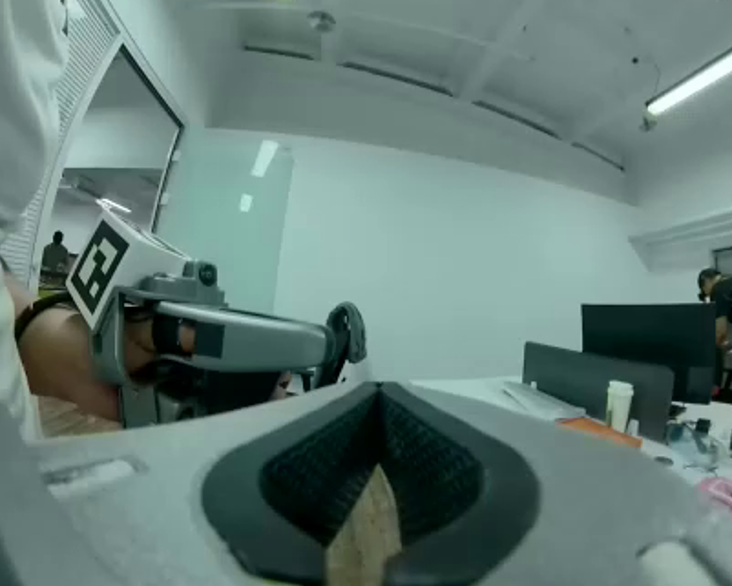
point 387,285 depth from viewpoint (m): 2.19
point 473,176 depth from viewpoint (m): 2.38
point 550,347 depth from viewpoint (m): 1.21
point 568,303 depth from viewpoint (m): 2.43
point 488,170 depth from viewpoint (m): 2.41
point 564,272 depth from viewpoint (m): 2.45
